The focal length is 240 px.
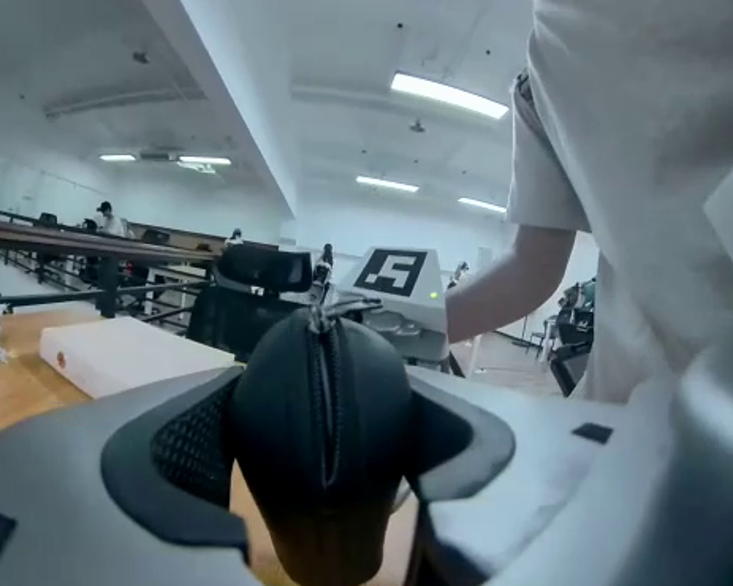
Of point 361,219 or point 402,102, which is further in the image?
point 361,219

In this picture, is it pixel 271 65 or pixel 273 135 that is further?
pixel 273 135

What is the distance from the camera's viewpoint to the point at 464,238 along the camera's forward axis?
5223 mm

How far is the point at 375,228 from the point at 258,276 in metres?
4.267

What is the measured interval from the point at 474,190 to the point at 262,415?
219.37 inches

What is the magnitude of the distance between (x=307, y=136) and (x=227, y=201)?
81.78 inches

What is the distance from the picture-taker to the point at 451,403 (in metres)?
0.084

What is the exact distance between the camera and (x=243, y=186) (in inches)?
155.30

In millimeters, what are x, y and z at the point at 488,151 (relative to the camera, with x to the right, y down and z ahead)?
(2032, -2129, 3328)

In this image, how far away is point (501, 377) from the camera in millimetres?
2954

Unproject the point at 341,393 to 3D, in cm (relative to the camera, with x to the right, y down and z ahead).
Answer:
(-0.8, 3.7, 8.6)

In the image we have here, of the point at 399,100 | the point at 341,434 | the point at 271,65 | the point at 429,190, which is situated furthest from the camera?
the point at 429,190

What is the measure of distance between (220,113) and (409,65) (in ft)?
7.043

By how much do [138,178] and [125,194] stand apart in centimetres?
45.0

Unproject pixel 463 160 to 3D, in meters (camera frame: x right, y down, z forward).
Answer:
(1.747, -2.177, 3.721)

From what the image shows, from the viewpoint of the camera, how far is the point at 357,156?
3866 mm

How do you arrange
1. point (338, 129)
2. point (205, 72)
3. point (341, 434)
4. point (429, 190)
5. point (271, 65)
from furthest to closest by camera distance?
point (429, 190)
point (338, 129)
point (271, 65)
point (205, 72)
point (341, 434)

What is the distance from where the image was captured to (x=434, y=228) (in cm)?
504.6

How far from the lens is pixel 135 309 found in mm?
1946

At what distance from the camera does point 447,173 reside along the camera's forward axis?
166.56 inches

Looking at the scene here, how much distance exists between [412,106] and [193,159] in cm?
389.4

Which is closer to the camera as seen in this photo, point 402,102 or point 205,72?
point 205,72

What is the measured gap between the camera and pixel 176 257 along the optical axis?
1.061 metres
